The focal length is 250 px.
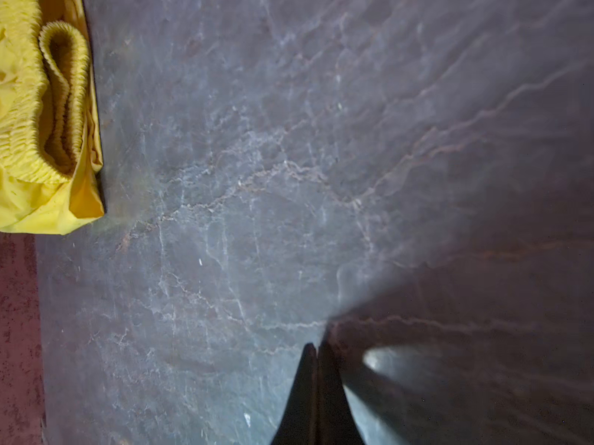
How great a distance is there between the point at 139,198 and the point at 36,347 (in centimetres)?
52.8

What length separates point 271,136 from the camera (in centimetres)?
11.0

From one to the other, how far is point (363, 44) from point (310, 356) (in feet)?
0.33

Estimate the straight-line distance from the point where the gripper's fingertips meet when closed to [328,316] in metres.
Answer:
0.02

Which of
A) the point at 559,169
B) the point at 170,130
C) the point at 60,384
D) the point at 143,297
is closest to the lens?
the point at 559,169

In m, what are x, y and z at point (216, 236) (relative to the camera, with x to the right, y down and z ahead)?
(-0.043, 0.007, 0.138)

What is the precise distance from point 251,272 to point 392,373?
0.235 ft

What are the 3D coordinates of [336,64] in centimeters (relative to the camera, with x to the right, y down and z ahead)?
(1.5, -5.3, 8.8)

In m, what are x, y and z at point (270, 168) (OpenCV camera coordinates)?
(-0.011, -0.022, 0.111)

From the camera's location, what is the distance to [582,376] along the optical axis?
2.13 inches

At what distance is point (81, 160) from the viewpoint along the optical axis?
0.24 m

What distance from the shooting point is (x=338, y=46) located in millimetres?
87

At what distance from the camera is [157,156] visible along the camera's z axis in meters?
0.17

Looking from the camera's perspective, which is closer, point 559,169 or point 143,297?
point 559,169

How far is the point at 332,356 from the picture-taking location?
8.7 cm

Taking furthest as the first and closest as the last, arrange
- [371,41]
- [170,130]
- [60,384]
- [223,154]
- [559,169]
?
[60,384]
[170,130]
[223,154]
[371,41]
[559,169]

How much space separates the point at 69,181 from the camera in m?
0.24

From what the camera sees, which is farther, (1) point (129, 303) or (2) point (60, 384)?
(2) point (60, 384)

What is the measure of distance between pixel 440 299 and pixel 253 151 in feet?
0.31

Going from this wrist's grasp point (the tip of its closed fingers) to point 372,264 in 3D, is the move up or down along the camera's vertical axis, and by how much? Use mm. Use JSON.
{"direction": "up", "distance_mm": 35}

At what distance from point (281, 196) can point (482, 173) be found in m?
0.07

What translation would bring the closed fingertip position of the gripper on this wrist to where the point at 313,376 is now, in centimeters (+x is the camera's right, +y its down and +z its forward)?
(0.0, -0.5, -1.9)

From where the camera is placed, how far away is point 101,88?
23.0 centimetres

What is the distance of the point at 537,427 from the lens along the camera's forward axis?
6.0cm

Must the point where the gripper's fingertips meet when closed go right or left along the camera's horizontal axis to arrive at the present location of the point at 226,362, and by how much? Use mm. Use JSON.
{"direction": "left", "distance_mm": 42}

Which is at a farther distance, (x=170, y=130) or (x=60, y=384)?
(x=60, y=384)

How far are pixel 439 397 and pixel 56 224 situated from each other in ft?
1.10
